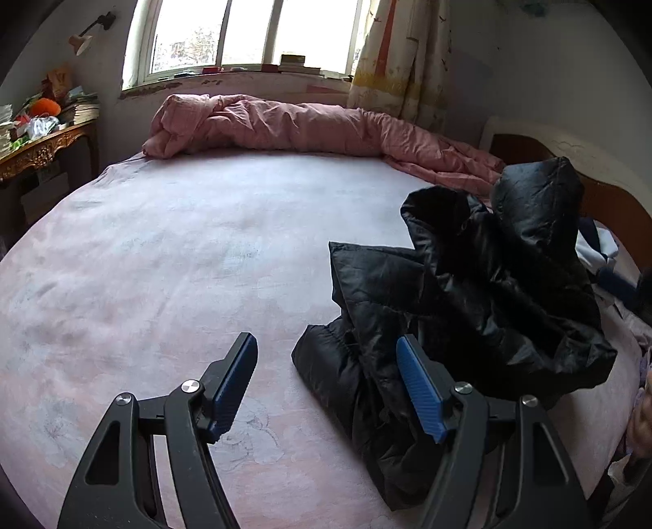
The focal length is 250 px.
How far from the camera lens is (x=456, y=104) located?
1.13 m

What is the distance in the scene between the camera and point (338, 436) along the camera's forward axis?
0.16 m

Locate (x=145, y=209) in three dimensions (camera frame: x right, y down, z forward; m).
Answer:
(-0.347, -0.122, 0.381)

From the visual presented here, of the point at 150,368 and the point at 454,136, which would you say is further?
the point at 454,136

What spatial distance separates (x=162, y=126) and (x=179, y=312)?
2.826 feet

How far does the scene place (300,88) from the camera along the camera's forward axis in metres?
0.99

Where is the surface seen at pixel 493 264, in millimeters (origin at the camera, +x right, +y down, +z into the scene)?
(105, -6, 132)

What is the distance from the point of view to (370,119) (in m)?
0.93

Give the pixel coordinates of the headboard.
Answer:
(610,195)

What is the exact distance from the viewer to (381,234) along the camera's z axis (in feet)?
1.41

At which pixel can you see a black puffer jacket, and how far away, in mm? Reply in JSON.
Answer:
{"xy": [468, 293], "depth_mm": 132}

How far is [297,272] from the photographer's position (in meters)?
0.31

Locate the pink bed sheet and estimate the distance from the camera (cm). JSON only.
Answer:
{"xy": [162, 243], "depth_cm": 30.7}

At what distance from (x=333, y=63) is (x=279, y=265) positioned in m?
1.39

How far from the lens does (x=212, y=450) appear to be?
130 millimetres

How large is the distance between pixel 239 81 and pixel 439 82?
1.00 meters

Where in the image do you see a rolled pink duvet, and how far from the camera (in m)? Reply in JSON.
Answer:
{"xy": [285, 126], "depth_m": 0.821}

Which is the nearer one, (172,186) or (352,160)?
(172,186)

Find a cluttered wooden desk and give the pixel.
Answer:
(42, 152)

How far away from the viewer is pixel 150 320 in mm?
203

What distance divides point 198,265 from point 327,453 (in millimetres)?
255

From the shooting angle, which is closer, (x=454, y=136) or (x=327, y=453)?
(x=327, y=453)
